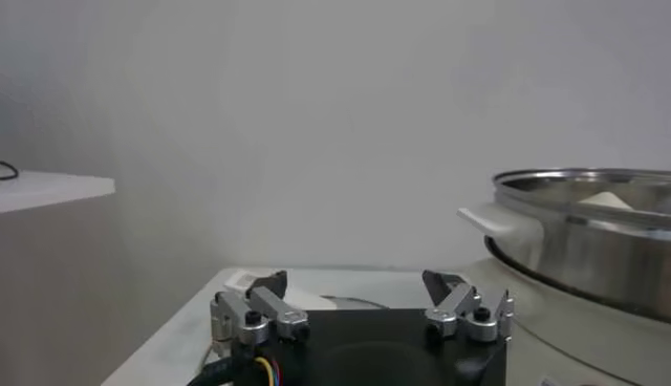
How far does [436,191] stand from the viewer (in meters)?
0.643

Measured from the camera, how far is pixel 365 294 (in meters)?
0.584

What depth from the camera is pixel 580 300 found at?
251 mm

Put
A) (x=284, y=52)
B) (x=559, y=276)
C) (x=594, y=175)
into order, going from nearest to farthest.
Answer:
1. (x=559, y=276)
2. (x=594, y=175)
3. (x=284, y=52)

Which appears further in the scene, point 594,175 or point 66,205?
point 66,205

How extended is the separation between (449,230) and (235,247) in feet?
1.404

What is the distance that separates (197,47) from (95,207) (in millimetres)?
397

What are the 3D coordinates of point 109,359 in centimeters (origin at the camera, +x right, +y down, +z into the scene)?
(-54.3, 38.5, 80.7)

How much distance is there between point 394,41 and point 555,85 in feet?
0.930

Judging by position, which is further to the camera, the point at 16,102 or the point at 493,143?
the point at 16,102

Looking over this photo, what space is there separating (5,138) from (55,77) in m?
0.176

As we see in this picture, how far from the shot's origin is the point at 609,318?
242 mm

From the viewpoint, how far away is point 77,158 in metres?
0.691

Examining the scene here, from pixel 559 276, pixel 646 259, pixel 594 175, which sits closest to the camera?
pixel 646 259

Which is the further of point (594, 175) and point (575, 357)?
point (594, 175)

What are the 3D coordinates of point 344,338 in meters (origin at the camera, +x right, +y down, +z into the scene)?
(0.002, 0.063, 0.152)

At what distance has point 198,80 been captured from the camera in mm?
633

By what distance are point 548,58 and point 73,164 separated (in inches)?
36.03

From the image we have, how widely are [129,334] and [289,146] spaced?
581mm

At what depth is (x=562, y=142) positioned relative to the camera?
60.3cm

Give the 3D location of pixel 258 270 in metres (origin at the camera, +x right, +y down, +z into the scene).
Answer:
(-0.160, 0.147, 0.687)

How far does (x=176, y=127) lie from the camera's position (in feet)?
2.158

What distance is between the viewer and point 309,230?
0.683 meters
